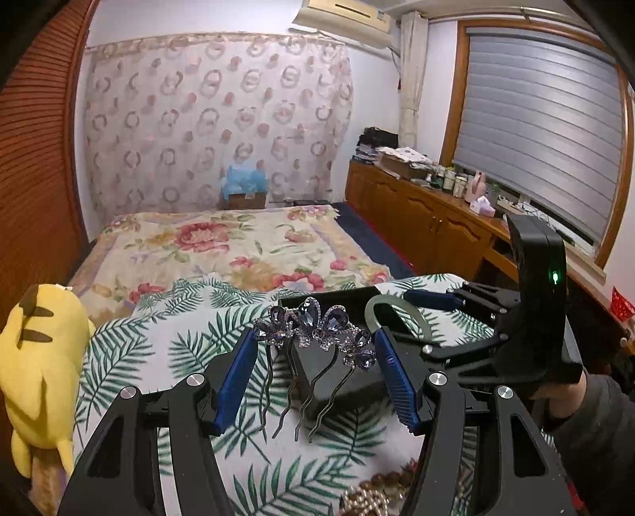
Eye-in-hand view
Operator: What's the camera's distance to the spot at (420, 181)? A rough figure will do.
Robot: 1.6 meters
Operator: how far the spot at (420, 181) from the spot at (309, 268)
A rough figure will do.
Robot: 1.2 meters
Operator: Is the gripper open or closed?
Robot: The gripper is open, with a gap between its two jaws.
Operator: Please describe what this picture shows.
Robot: The picture shows a bedroom in which a black gripper with two jaws is positioned near a jewelled hair comb, above a surface covered in leaf-patterned fabric, with a floral bed, a wooden cabinet and a window with closed blinds beyond.
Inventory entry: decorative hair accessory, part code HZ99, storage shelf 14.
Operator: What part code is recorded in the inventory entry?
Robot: HZ99
Operator: How far is it from the spot at (404, 108) over to the hair comb at pixel (313, 329)? A rough figure will do.
Robot: 2.3 meters
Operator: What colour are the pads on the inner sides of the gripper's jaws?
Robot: The pads are blue.
